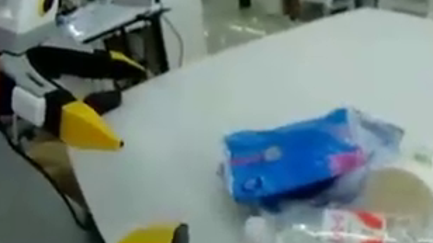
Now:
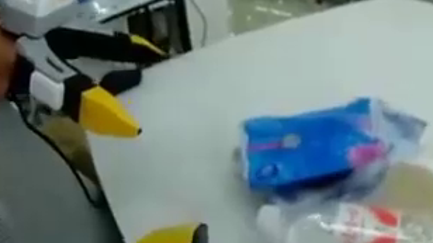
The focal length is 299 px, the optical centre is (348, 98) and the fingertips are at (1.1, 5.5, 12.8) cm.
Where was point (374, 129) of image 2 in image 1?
[354, 138]
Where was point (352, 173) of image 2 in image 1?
[334, 181]
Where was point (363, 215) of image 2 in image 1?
[348, 220]
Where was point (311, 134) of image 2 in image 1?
[292, 145]
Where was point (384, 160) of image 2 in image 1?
[365, 167]
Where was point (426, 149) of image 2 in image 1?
[406, 154]
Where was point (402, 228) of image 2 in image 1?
[388, 230]
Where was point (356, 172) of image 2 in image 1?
[338, 180]
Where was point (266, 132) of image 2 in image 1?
[248, 146]
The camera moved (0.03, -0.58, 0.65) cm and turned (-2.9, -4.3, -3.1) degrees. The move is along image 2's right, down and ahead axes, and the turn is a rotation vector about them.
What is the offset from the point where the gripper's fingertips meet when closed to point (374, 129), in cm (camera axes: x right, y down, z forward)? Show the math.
Same point in image 1: (354, 138)
Lens distortion: small
With the camera's turn undone = (354, 138) rotated by (2.9, 4.3, 3.1) degrees = (375, 124)
Shift in y = 124 - 129 = -5 px, too small to triangulate
Depth by eye ≈ 29.8 cm
Right of the camera = (x - centre x) · depth / focal length = (374 - 348) · 29.8 / 299 = 2.6 cm
Down from the camera = (y - centre y) · depth / focal length = (129 - 98) · 29.8 / 299 = 3.1 cm
Offset = (right, down, depth) - fingertips = (2.6, 3.1, 29.8) - (1.1, 5.5, 12.8) = (1.5, -2.4, 17.0) cm
Between the fingers? no
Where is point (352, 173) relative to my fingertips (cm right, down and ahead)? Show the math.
Same point in image 1: (334, 181)
Lens distortion: small
With the camera's turn undone = (334, 181) rotated by (2.9, 4.3, 3.1) degrees = (352, 165)
Shift in y = 165 - 173 = -8 px, too small to triangulate
Depth by eye ≈ 27.9 cm
Right of the camera ≈ 0.4 cm
Down from the camera ≈ 7.2 cm
Offset = (right, down, depth) - fingertips = (0.4, 7.2, 27.9) - (1.1, 5.5, 12.8) = (-0.7, 1.7, 15.1) cm
Between the fingers? no
